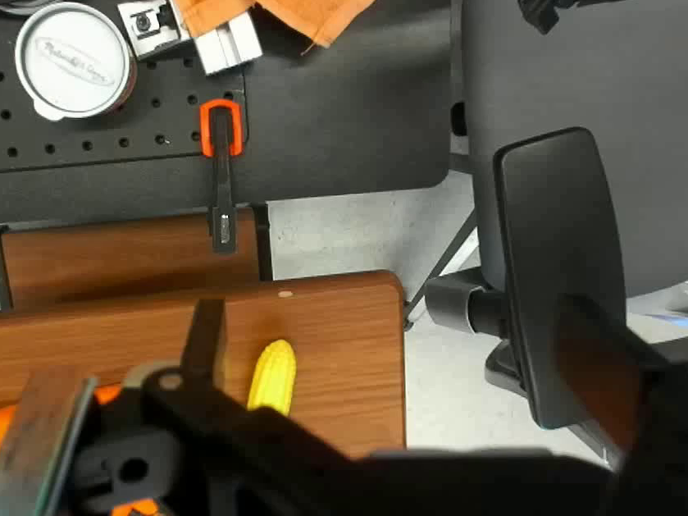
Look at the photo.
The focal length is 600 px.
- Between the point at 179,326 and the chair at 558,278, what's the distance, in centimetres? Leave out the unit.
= 30.5
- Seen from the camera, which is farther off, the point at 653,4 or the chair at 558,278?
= point at 653,4
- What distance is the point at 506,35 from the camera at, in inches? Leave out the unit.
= 24.2
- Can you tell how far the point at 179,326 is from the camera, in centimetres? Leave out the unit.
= 45.7
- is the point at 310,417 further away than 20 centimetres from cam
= yes
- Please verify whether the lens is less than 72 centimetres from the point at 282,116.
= yes
